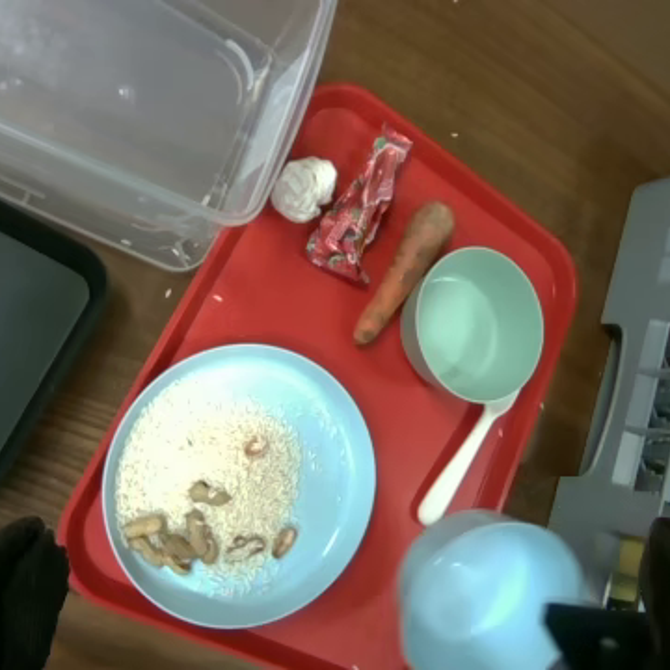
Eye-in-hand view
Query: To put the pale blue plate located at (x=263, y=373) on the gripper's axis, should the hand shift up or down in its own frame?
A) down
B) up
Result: A
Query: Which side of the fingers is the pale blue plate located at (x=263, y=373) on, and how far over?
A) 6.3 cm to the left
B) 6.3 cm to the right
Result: A
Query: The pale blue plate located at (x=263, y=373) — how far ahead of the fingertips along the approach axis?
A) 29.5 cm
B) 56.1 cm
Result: A
